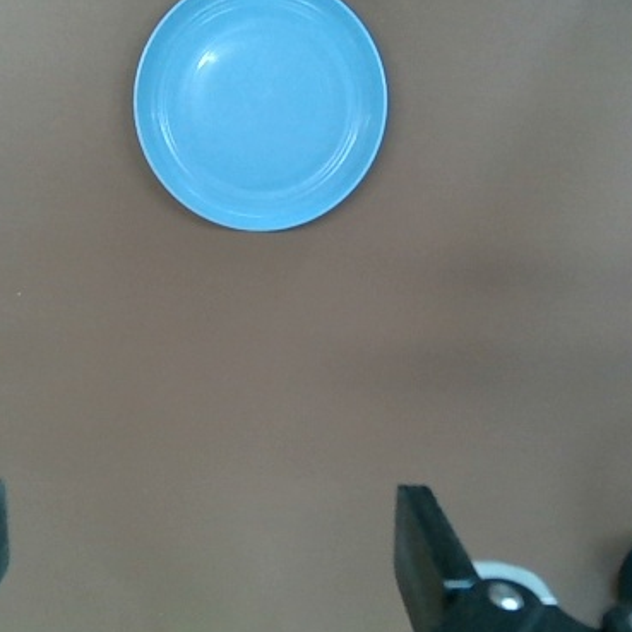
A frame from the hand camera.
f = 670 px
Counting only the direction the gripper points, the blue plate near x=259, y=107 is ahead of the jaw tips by 15.5 inches.
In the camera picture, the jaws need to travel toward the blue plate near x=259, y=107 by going up.
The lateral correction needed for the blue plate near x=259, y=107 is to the right.
